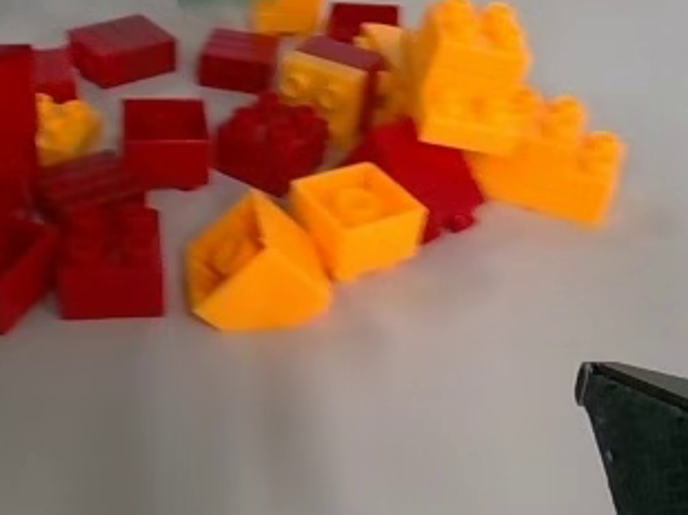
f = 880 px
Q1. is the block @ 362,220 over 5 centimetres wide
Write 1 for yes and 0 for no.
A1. 0

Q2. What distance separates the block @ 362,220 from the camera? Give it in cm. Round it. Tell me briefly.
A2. 27 centimetres or so.

